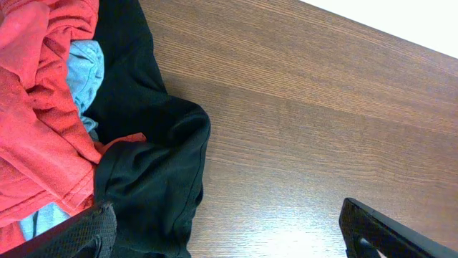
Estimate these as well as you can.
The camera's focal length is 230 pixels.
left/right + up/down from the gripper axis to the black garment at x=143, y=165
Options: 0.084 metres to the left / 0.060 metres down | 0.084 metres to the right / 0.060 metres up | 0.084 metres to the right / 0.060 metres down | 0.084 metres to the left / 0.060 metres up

0.084 metres to the left / 0.060 metres down

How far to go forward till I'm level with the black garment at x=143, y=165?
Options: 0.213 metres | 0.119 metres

0.119 metres

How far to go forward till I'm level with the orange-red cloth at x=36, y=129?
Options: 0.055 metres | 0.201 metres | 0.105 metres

0.105 metres

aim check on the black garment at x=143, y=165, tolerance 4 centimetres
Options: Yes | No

No

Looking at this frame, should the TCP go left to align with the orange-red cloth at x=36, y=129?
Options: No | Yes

Yes

